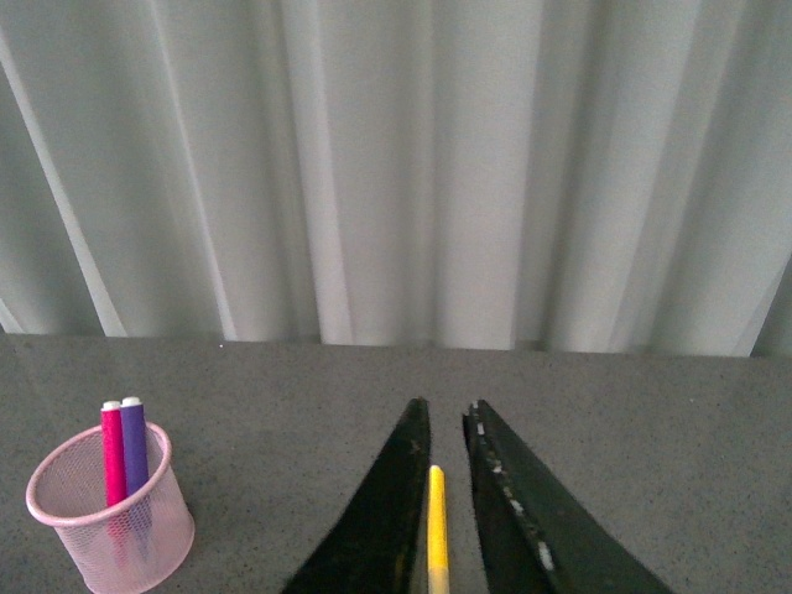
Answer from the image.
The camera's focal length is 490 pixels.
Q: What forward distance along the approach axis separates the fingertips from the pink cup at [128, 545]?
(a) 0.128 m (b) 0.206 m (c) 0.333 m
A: (a)
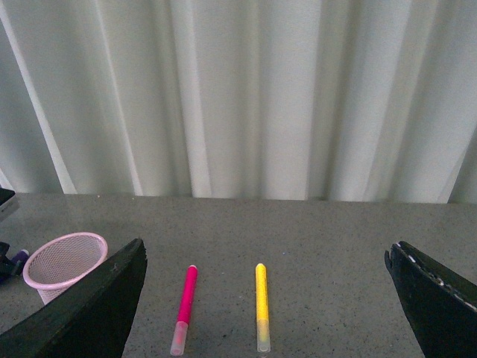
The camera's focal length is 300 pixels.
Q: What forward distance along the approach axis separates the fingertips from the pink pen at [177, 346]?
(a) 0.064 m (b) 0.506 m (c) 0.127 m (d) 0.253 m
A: (c)
